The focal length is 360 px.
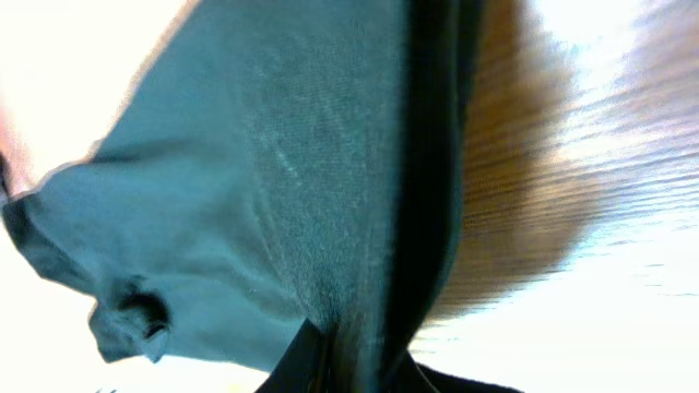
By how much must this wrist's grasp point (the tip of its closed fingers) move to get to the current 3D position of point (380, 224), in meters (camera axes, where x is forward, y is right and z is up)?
(0.044, 0.014, 0.023)

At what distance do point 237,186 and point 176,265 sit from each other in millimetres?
127

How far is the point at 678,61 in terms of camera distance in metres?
0.078

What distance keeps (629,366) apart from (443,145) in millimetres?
94

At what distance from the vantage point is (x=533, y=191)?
108 mm

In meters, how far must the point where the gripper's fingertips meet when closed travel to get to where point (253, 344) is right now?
0.185

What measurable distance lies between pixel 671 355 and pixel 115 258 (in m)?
0.400

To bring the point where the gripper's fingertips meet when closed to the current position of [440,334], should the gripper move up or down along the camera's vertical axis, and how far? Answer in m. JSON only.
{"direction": "down", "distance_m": 0.027}

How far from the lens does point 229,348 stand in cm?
27.8

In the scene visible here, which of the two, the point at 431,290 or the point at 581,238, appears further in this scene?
the point at 431,290

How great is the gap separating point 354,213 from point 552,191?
71 mm

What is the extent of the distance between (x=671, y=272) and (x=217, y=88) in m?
0.186

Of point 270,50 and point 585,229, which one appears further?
point 270,50

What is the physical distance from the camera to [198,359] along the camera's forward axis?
12.73 inches

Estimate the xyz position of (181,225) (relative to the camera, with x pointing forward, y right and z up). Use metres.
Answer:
(0.249, -0.116, -0.021)

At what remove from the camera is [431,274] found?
0.458ft

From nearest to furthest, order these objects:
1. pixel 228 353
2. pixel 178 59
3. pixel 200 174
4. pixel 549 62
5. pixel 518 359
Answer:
pixel 549 62
pixel 518 359
pixel 178 59
pixel 200 174
pixel 228 353

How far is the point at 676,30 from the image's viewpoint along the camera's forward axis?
0.249 ft

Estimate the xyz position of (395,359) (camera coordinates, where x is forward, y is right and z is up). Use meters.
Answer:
(0.063, 0.009, -0.030)

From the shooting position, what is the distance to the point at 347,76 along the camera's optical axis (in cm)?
12.8

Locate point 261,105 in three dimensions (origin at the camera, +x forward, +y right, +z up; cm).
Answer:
(15.9, -3.8, 4.0)

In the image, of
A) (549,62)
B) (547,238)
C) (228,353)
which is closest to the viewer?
(549,62)

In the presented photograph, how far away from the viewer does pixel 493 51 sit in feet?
0.323

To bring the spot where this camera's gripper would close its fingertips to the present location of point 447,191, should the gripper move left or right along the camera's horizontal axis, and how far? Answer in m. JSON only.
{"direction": "right", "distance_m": 0.036}

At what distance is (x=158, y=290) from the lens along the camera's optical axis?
320 millimetres

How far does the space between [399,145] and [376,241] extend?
4.0 centimetres

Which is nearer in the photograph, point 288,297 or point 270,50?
point 270,50
